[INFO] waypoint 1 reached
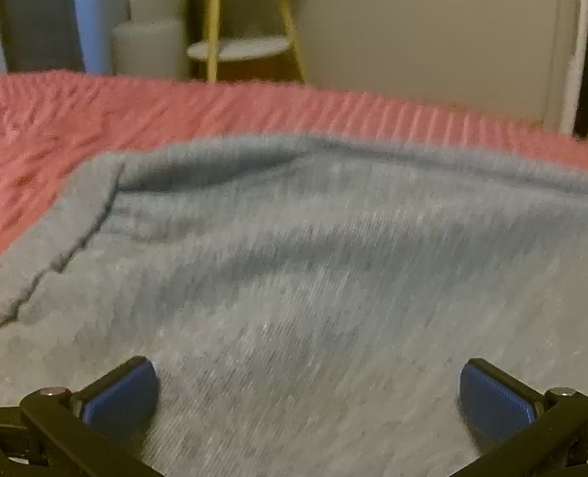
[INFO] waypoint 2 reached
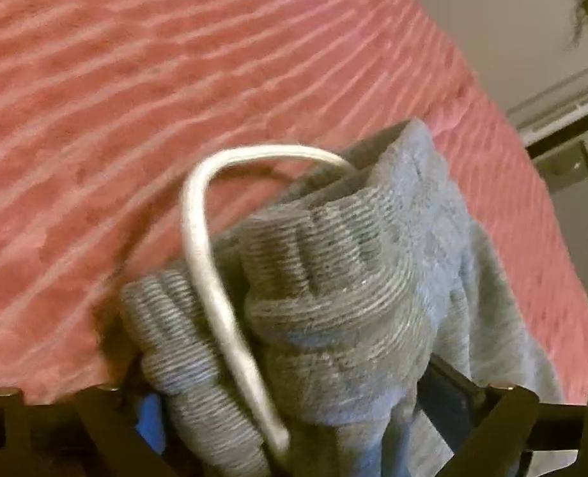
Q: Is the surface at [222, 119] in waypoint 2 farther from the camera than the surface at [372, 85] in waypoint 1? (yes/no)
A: no
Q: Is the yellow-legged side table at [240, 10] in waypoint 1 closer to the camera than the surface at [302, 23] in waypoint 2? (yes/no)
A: no
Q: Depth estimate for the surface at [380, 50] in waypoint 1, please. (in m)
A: 1.82 metres
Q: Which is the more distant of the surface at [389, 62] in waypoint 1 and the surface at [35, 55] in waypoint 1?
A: the surface at [35, 55] in waypoint 1
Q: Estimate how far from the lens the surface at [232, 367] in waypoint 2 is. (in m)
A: 0.10 metres
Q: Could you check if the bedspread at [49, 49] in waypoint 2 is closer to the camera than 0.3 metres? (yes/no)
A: yes
